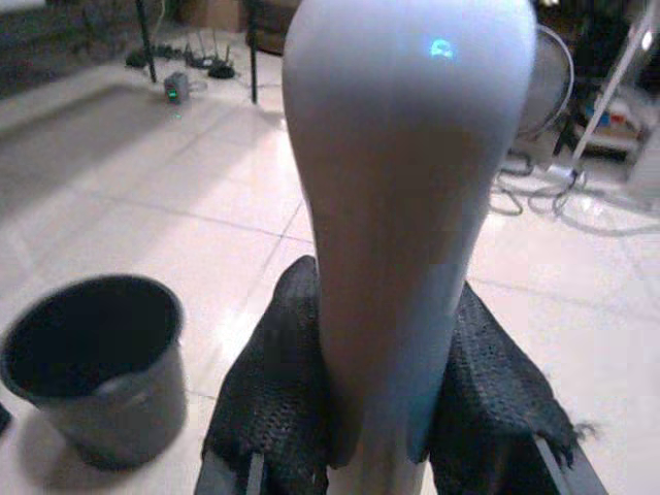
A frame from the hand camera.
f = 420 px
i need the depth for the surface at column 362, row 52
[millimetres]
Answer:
49 millimetres
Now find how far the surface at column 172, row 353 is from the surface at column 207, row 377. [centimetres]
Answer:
23.8 centimetres
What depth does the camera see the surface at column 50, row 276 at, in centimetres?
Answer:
99.8 centimetres
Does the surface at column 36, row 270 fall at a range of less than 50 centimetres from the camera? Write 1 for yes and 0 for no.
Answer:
0
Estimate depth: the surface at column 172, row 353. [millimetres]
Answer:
624 millimetres
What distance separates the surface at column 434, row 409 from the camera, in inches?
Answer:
2.5 inches
